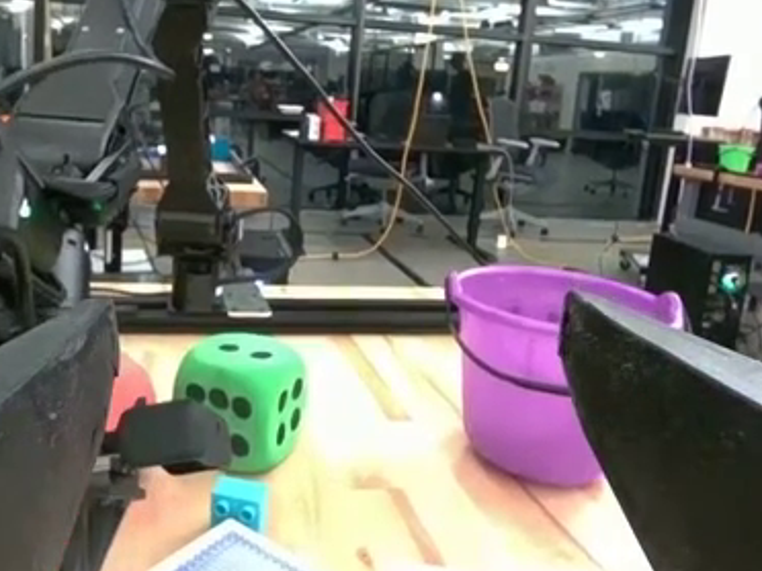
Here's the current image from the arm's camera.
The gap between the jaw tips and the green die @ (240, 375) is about thirty-seven centimetres.
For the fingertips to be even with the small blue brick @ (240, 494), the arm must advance twenty-two centimetres.
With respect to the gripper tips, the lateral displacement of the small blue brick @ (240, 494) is four centimetres to the left.
